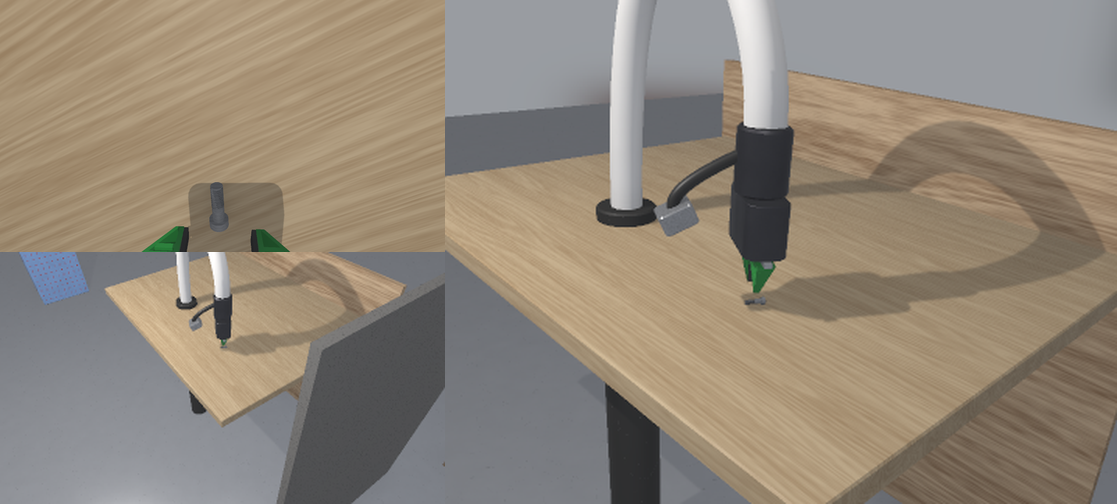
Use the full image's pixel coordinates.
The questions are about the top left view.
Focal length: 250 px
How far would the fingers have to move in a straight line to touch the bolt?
About 16 mm from the bolt.
